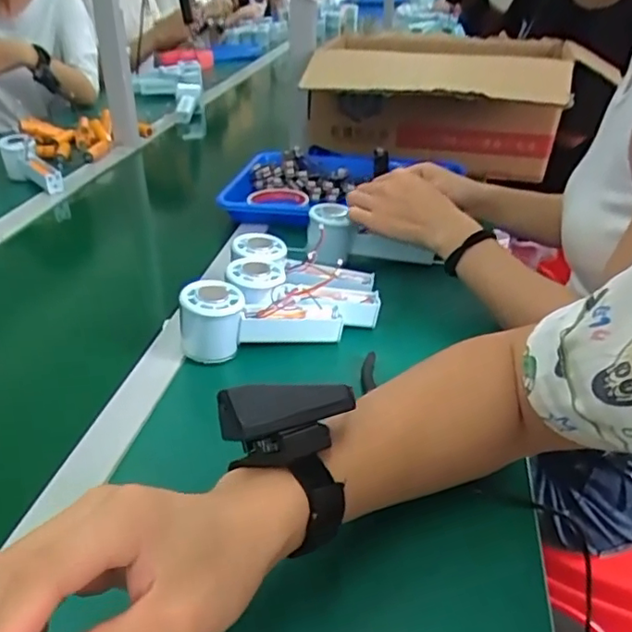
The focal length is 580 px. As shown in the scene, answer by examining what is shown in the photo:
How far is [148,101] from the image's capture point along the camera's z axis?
156.6 centimetres

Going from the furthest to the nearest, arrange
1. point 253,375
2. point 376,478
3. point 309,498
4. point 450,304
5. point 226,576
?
point 450,304 > point 253,375 > point 376,478 > point 309,498 > point 226,576

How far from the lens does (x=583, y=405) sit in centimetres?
32.6

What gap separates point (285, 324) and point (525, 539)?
269 millimetres

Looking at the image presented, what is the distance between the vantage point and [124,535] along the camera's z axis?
21.7cm

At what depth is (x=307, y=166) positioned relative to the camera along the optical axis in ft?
3.139

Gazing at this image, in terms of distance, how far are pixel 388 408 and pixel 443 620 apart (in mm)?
133

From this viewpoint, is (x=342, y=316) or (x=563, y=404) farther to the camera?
(x=342, y=316)

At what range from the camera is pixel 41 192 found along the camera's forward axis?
2.955 feet

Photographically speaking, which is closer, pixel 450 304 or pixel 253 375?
pixel 253 375

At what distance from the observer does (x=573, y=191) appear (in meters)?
0.667

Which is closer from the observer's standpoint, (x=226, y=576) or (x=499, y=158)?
(x=226, y=576)

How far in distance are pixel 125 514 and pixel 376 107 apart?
88.3 cm

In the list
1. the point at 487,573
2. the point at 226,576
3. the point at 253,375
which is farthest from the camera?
the point at 253,375

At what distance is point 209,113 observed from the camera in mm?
2220

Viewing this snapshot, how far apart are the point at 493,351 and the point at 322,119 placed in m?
0.693

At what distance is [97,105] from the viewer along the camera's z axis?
5.032 feet

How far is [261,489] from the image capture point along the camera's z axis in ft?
0.926

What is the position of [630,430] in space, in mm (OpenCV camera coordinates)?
(160, 60, 308)

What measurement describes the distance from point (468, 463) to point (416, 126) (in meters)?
0.746

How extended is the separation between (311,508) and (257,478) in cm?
3.2

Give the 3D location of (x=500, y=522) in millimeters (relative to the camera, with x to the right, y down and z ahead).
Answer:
(125, 141, 393)

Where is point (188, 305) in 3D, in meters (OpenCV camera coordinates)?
(-0.114, -0.008, 0.509)
